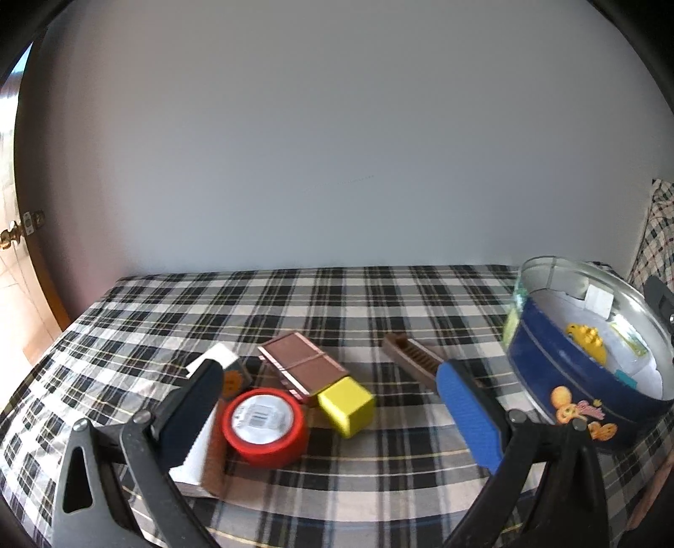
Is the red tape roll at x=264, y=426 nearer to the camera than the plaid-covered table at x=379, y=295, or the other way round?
The red tape roll
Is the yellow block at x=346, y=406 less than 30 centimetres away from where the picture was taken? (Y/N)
Y
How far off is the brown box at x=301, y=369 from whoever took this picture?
19.4 centimetres
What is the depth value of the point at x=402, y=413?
17.1 centimetres
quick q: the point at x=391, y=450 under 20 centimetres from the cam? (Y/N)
Y
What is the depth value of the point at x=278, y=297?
32.6 centimetres
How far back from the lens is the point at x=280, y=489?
12.3 centimetres
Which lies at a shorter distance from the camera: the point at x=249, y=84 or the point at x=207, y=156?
The point at x=249, y=84
